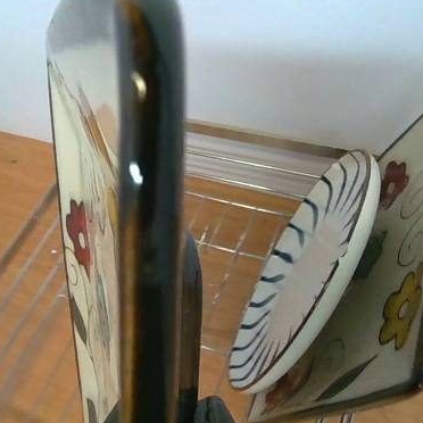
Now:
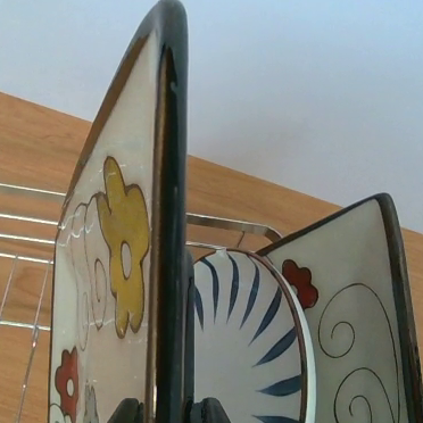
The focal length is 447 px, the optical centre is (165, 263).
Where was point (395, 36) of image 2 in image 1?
out of view
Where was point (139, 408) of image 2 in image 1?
on the gripper
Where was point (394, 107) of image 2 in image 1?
out of view
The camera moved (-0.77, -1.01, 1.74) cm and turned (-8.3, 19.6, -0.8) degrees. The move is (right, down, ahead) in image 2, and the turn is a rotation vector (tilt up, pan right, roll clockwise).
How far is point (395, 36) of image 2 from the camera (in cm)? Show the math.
Match in image 1: out of view, so can't triangulate
Depth by eye ≈ 31.8 cm
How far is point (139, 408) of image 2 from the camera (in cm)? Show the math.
Match in image 1: it moves with the camera, so can't triangulate
Depth by eye ≈ 8.6 cm
